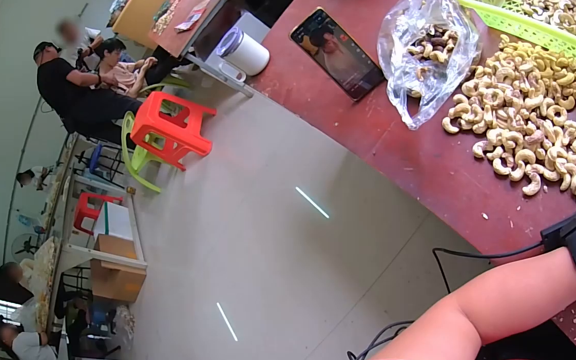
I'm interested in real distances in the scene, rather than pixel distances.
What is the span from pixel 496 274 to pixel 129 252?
2.546 meters

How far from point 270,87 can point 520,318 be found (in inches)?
27.44

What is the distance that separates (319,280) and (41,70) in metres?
2.449

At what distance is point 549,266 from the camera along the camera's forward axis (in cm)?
21.4

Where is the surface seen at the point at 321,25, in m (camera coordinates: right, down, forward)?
(0.054, -0.258, 0.480)

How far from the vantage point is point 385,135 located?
19.00 inches

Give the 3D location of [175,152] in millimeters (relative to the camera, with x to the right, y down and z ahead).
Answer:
(-771, -203, 2085)

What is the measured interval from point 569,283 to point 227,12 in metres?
2.247

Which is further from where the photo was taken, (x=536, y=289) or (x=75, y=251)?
(x=75, y=251)

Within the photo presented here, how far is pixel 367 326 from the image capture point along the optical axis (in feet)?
3.029

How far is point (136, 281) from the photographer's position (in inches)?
85.80

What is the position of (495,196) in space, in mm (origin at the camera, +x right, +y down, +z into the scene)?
(258, 13, 334)

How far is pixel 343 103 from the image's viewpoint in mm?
567

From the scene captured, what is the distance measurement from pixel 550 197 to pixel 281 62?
66.3cm

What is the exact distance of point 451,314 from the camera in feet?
0.874

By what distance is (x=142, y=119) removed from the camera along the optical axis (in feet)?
6.110

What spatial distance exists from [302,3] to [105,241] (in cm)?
229.4

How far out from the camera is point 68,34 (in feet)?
7.580

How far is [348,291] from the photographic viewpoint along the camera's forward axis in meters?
1.024
